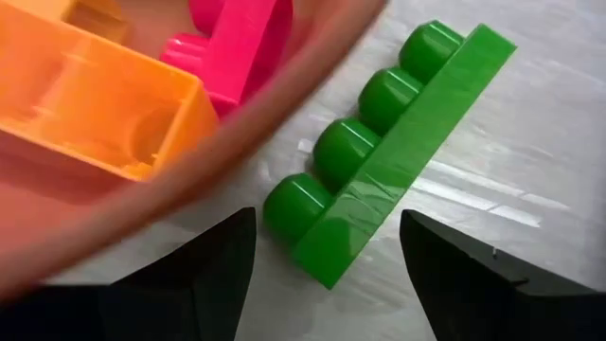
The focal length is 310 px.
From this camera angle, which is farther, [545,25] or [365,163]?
[545,25]

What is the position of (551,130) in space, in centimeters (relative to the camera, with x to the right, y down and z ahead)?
(13.4, -2.2, 16.4)

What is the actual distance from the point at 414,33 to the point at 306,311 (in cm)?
13.5

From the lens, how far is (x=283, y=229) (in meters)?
0.123

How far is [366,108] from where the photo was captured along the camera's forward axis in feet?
0.447

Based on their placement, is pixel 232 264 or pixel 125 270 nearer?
pixel 232 264

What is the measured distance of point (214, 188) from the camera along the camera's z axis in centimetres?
14.2

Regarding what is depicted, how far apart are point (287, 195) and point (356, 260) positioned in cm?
4.9

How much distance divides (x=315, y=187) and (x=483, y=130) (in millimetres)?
100

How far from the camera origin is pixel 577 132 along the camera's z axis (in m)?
0.165

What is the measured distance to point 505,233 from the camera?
15.2cm

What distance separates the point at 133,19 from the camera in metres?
0.146

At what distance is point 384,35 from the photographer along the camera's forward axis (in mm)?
164

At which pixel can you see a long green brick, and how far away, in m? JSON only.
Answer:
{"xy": [398, 142], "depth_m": 0.125}

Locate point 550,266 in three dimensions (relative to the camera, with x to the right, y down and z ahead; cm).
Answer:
(12.3, 4.7, 15.1)

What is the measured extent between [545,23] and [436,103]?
0.111m

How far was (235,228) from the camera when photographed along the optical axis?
0.084 m

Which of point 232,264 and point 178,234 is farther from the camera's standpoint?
point 178,234

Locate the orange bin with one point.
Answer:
[189, 170]
